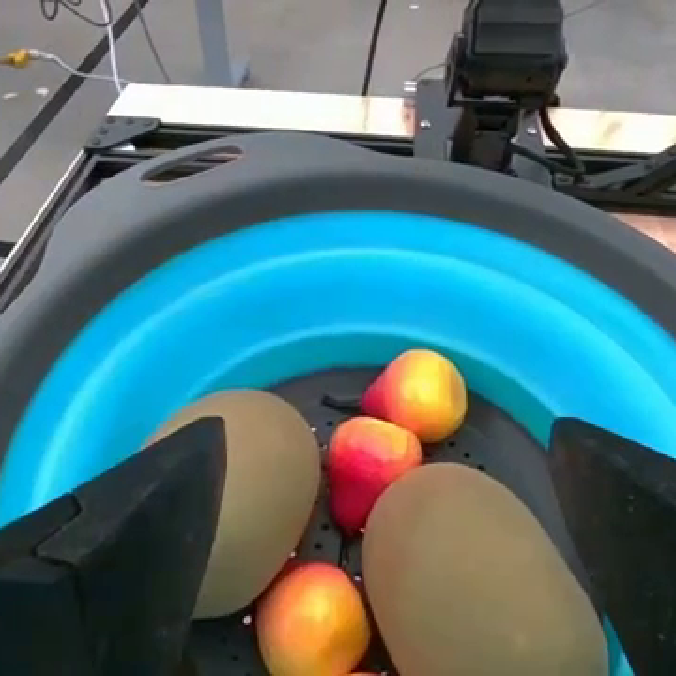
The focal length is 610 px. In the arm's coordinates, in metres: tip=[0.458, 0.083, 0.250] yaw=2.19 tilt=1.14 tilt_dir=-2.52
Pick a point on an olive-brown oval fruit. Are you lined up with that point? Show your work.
Olive-brown oval fruit: at (479, 603)
Going straight down, the gripper lands at: (382, 581)
Offset right in the picture: about 0.021 m
Offset up in the picture: about -0.008 m
Picture right, in the arm's axes = (cos(yaw), sin(yaw)) = (cos(2.19), sin(2.19)) = (-0.580, 0.814)
Picture up, in the arm's axes = (-sin(yaw), cos(yaw)) = (-0.814, -0.580)
Move = offset right * picture right + offset up * picture up = 0.021 * (-0.580, 0.814) + (-0.008) * (-0.814, -0.580) = (-0.006, 0.022) m
New position = tip + move = (0.458, 0.083) + (-0.006, 0.022) = (0.452, 0.105) m
Distance to move = sqrt((-0.006)^2 + 0.022^2) = 0.023 m
Lined up (within 0.02 m)? 0.023 >= 0.02, so no
